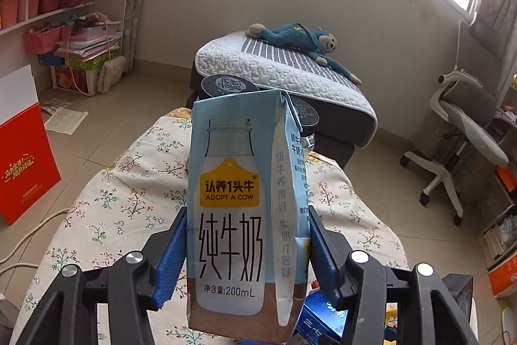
To sit in the horizontal centre of the image, should the small green box at (96, 61) move right or left?
Right
Is the 3.8 cm opening of the gripper wide enough for the pale blue milk carton at (248, 239)?
No
If the blue plush stays put, does the pale blue milk carton at (248, 239) need a nudge closer to the camera or farther from the camera to meet it?
Farther
